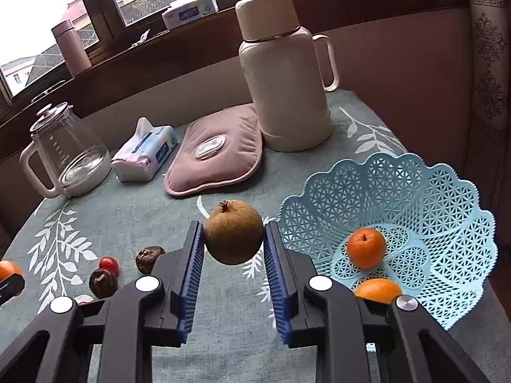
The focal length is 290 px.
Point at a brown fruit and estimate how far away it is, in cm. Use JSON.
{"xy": [233, 232], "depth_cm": 11.3}
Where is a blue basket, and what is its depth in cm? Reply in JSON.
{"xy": [443, 226], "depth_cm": 22.4}
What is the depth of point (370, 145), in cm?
38.4
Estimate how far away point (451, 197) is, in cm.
22.5
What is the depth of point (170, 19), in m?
0.605
